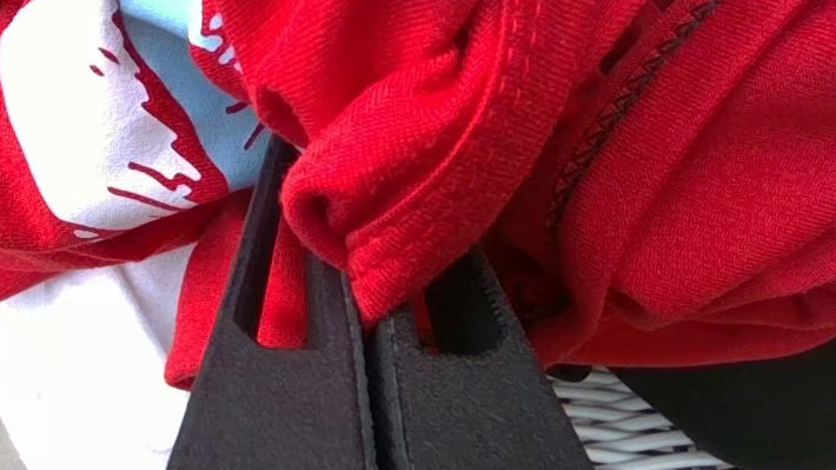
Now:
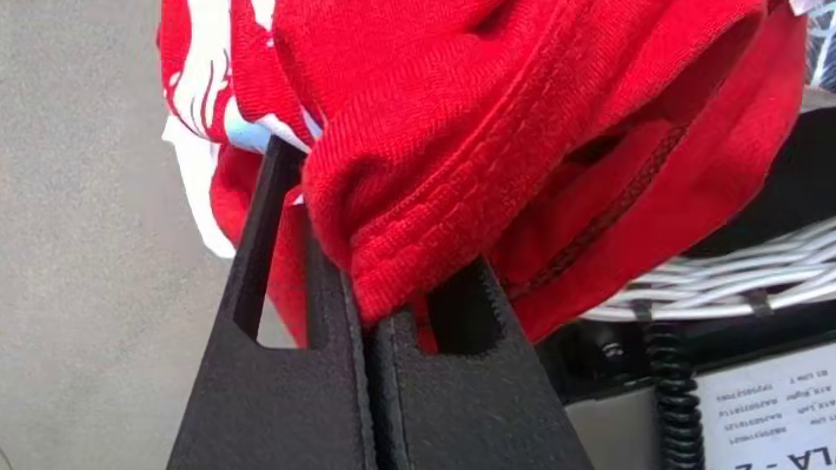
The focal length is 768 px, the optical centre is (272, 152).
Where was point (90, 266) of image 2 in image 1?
hidden
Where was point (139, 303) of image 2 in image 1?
hidden
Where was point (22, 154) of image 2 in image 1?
out of view
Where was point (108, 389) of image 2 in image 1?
out of view
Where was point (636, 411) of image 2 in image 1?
out of view
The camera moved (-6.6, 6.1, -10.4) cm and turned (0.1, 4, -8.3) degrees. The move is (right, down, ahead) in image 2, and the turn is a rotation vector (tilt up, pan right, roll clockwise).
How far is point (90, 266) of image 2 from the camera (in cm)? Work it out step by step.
In image 1: hidden, so can't triangulate
Depth ≈ 73.9 cm
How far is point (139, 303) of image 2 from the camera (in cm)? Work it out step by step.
In image 1: hidden, so can't triangulate
Depth ≈ 74.7 cm
